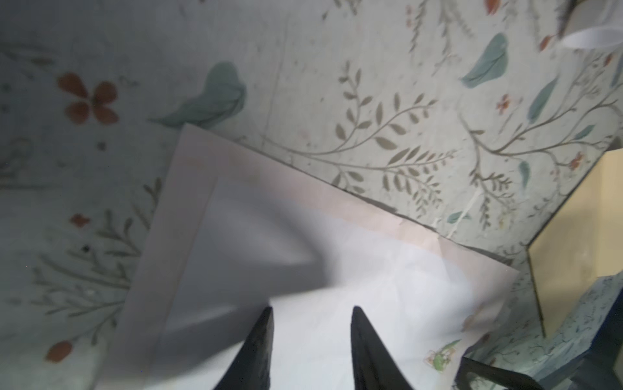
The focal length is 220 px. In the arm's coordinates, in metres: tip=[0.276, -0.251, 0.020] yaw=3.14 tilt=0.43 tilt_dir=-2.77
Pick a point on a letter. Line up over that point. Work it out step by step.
Letter: pixel (388, 276)
Going straight down, the gripper lands at: (299, 300)
Error right in the picture ≈ 0.054 m
Error up in the picture ≈ -0.003 m
Picture right, in the arm's axes = (cos(yaw), sin(yaw)) = (cos(3.14), sin(3.14)) = (-1.000, 0.002)
Picture up, in the arm's axes = (-sin(yaw), cos(yaw)) = (-0.002, -1.000)
Move = error right × picture right + error up × picture up = 0.054 × (-1.000, 0.002) + (-0.003) × (-0.002, -1.000) = (-0.054, 0.003) m
Target = tip + move = (0.276, -0.251) + (-0.054, 0.003) = (0.222, -0.248) m
Length of the move = √((-0.054)² + 0.003²) = 0.054 m
Lined up to begin with (within 0.02 m)? 0.054 ≥ 0.02, so no
